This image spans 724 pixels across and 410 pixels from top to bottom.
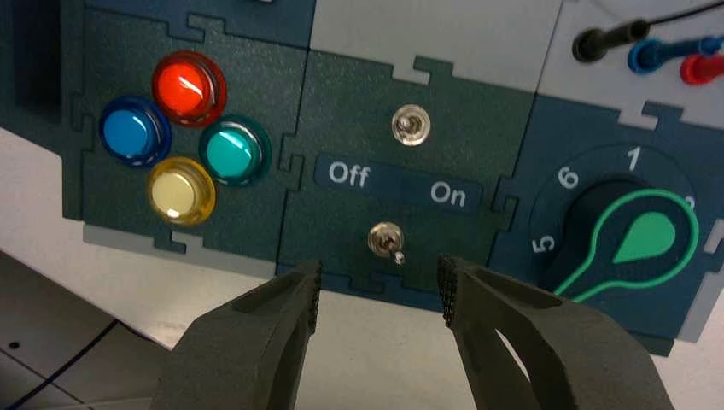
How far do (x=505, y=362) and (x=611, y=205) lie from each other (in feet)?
0.26

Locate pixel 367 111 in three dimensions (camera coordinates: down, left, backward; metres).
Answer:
(-0.042, -0.005, -0.158)

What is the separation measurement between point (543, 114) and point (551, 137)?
0.01 m

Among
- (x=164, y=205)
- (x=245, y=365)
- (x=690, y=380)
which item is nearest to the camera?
(x=245, y=365)

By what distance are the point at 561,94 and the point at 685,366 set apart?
196 millimetres

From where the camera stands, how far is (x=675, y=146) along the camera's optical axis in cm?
15.3

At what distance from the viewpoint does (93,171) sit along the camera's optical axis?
0.17 meters

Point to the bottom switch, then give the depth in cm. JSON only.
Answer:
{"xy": [386, 242], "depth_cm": 16.8}

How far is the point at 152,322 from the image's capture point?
0.939 ft

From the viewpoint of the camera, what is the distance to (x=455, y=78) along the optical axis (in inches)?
6.01

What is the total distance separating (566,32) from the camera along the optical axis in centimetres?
14.6

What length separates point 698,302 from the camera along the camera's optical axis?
0.17 metres

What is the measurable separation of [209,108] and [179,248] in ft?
0.23

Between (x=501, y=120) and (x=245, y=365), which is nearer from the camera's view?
(x=245, y=365)

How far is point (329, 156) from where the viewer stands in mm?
163

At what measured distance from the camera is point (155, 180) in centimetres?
16.4

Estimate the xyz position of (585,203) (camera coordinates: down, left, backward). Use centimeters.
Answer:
(-0.2, -9.7, -15.3)

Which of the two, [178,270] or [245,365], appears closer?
[245,365]
